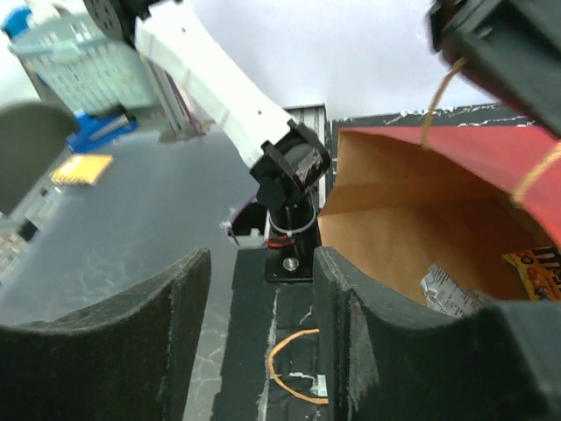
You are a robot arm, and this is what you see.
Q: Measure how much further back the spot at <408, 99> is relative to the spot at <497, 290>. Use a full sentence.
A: The depth offset of the spot at <408, 99> relative to the spot at <497, 290> is 28.7 cm.
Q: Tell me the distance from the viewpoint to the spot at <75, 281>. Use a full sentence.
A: The spot at <75, 281> lies at roughly 49.9 cm from the camera.
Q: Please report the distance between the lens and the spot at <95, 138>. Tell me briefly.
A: The spot at <95, 138> sits 74.5 cm from the camera.
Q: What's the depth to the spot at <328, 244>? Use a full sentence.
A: The spot at <328, 244> has a depth from the camera of 37.8 cm.
